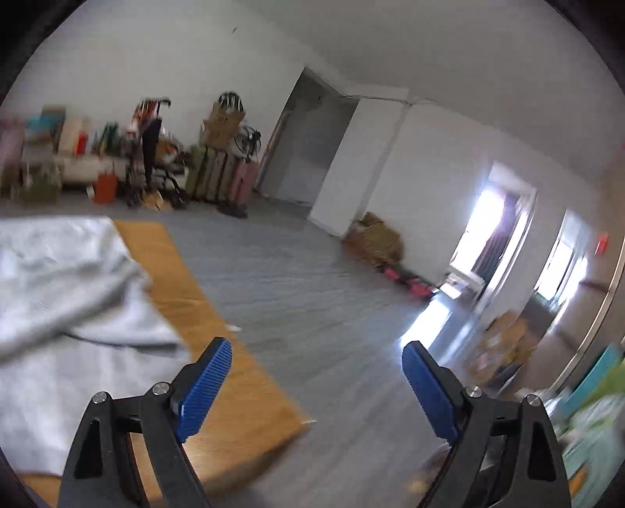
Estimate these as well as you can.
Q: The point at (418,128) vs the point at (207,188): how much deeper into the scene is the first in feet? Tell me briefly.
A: About 1.8 ft further away.
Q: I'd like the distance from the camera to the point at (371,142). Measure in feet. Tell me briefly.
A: The depth is 11.5 ft.
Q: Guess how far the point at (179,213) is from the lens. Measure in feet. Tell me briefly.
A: Looks like 6.9 ft.
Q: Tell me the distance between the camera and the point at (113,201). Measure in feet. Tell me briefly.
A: About 5.1 ft from the camera.
